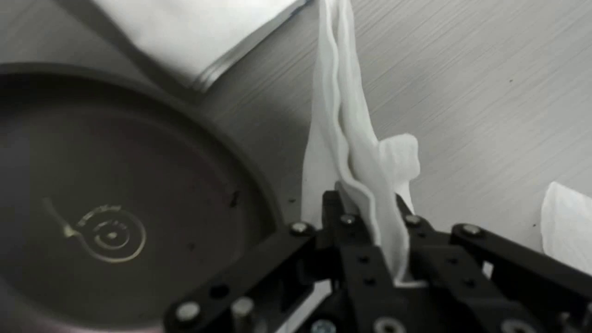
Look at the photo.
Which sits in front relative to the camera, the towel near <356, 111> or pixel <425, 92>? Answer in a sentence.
The closer one is the towel near <356, 111>.
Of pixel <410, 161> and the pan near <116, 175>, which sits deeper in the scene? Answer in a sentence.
The pan near <116, 175> is farther.
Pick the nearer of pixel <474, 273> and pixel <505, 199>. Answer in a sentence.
Pixel <474, 273> is closest.
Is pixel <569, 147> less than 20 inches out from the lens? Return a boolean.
True
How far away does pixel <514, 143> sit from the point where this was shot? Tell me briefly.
13.4 inches from the camera.
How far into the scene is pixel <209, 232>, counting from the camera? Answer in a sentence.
I'd estimate 12.9 inches.
